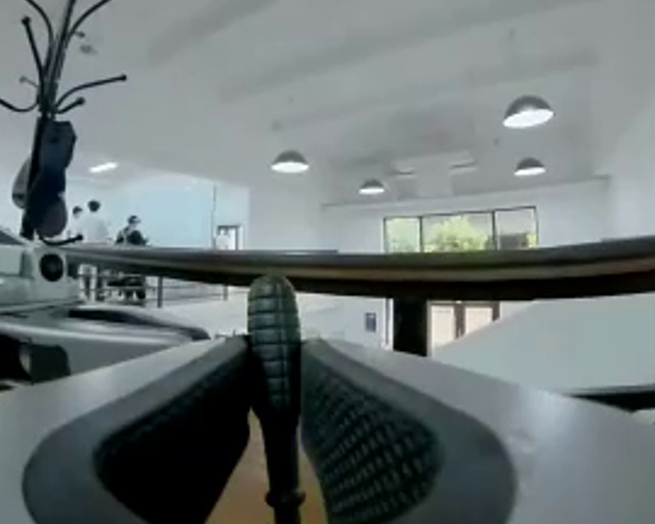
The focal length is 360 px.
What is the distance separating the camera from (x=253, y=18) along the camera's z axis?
12.379 ft

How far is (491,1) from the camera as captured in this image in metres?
3.478

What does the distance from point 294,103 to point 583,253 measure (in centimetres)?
594.9

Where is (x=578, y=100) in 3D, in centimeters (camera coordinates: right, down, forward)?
(428.8, -239.5, 525.3)

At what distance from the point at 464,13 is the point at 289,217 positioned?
5020 mm

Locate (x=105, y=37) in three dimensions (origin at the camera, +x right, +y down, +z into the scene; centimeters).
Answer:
(-299.1, -291.6, 374.5)

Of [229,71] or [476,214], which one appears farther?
[476,214]

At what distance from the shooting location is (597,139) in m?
5.748

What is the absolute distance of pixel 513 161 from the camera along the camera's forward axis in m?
6.469

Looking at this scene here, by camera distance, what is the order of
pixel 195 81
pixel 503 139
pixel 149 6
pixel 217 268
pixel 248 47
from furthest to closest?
pixel 503 139 > pixel 195 81 > pixel 248 47 > pixel 149 6 > pixel 217 268

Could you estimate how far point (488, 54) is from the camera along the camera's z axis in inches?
174.71

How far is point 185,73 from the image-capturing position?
15.939 ft

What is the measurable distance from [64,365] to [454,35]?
5216 mm

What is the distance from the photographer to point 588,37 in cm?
391.1

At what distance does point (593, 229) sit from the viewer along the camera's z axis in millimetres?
6309

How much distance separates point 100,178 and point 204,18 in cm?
448.3

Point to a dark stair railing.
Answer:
(631, 263)

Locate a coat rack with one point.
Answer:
(54,103)

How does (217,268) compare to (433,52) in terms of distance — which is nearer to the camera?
(217,268)

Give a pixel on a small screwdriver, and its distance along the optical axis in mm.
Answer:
(272,369), 118 mm
